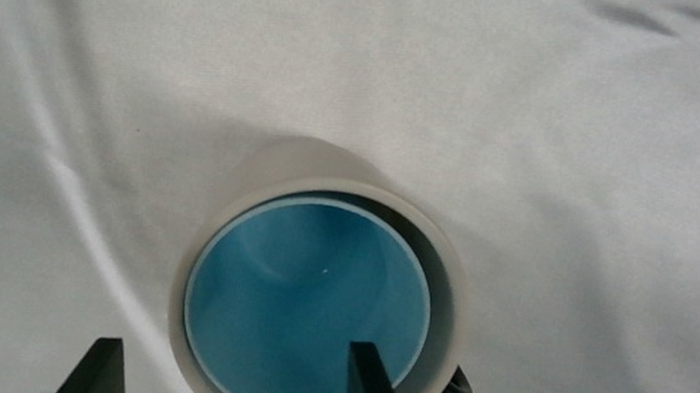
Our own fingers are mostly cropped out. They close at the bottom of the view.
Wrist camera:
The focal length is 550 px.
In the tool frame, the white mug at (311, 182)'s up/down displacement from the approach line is 5.9 centimetres up.
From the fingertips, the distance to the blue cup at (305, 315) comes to 6.5 centimetres.
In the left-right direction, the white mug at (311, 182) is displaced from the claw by 2.3 centimetres to the right.
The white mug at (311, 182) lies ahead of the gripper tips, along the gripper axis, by 0.7 centimetres.
